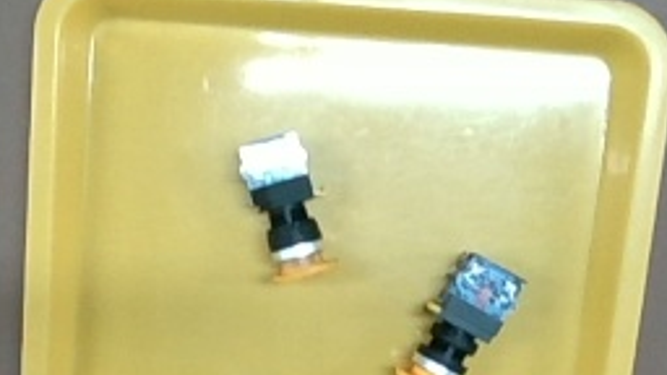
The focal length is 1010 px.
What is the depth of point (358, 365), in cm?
57.4
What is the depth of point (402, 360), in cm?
57.2
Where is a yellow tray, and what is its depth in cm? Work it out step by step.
Location: (480, 121)
Endpoints: (30, 204), (646, 252)
Apparent size = sqrt((646 - 30)^2 + (252 - 204)^2) = 618 px
True size: about 32.8 cm
Depth = focal length * true size / apparent size = 1010 * 32.8 / 618 = 53.6 cm
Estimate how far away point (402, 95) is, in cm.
54.6
